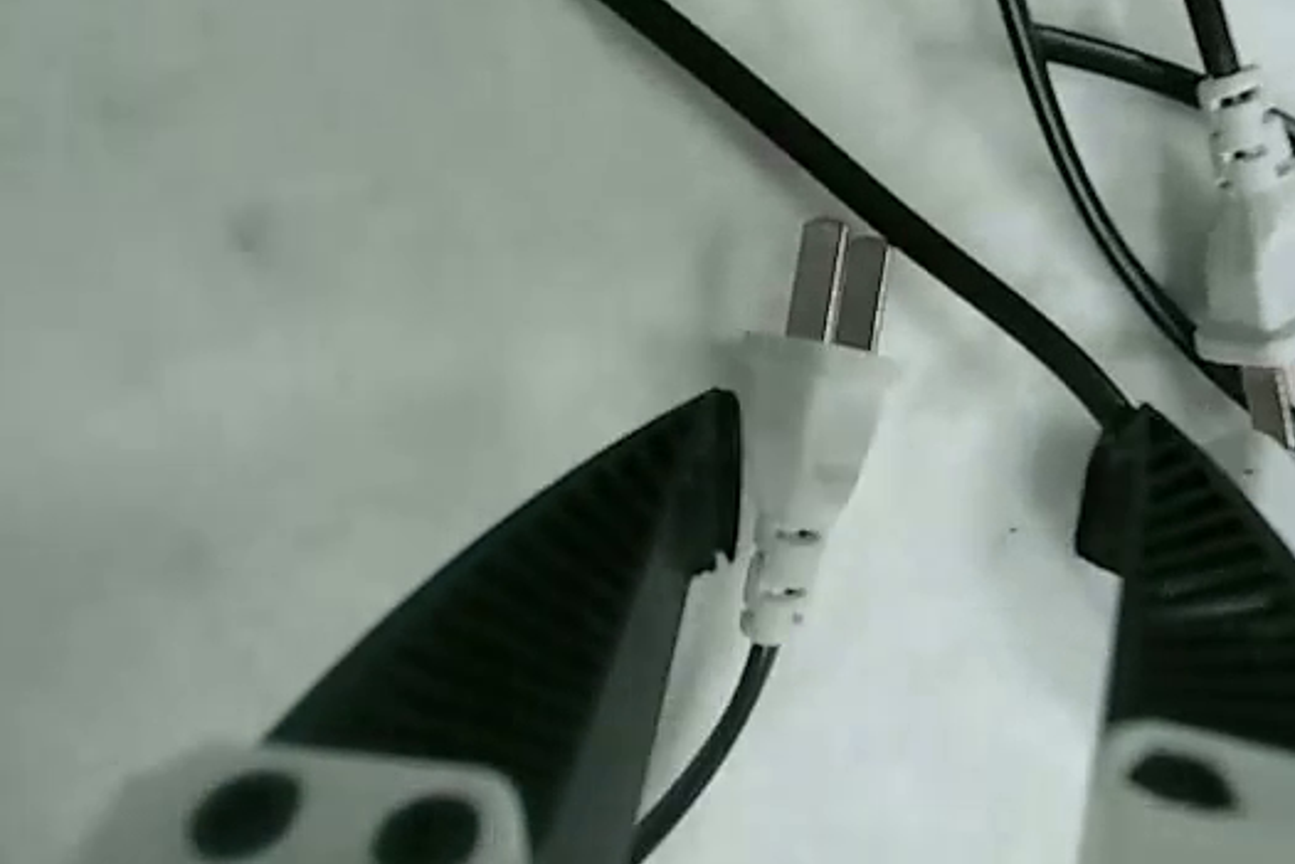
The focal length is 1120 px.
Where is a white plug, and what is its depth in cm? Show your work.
Position in the image: (815, 388)
Edge pixels: (746, 433), (874, 433)
Size in pixels = 874 - 746 = 128 px
Actual size ≈ 1.5 cm
Distance = focal length × actual size / size in pixels = 1120 × 1.5 / 128 = 13.1 cm
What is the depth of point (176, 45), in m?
0.141
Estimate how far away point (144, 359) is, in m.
0.142
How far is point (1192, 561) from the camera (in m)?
0.101
